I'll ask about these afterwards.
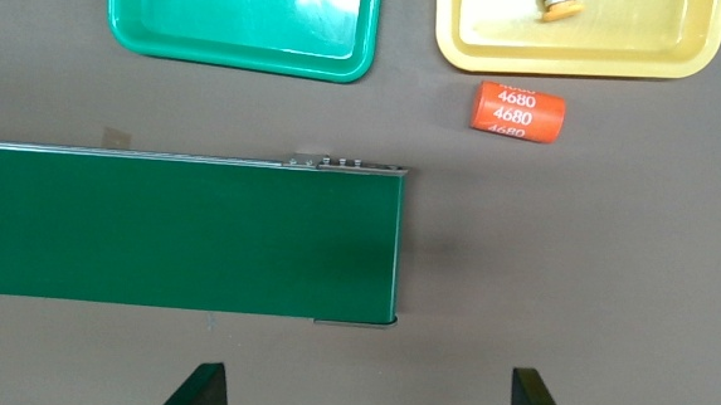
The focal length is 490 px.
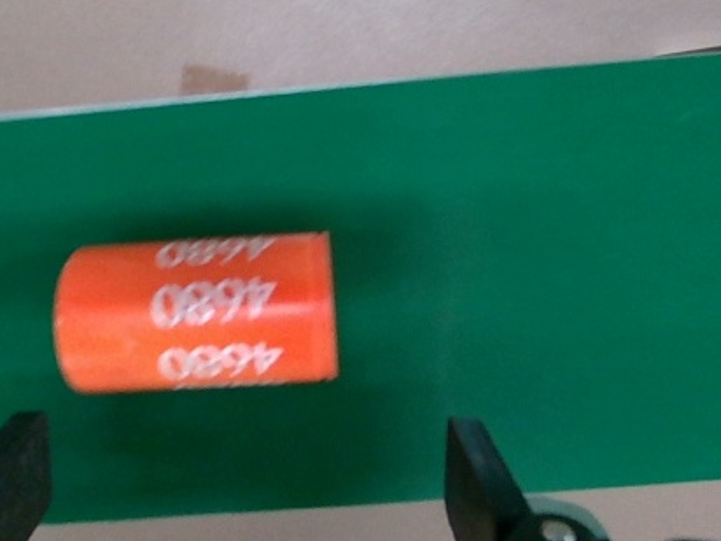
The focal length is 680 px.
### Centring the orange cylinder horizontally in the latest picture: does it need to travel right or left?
right

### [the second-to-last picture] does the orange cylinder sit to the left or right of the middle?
right

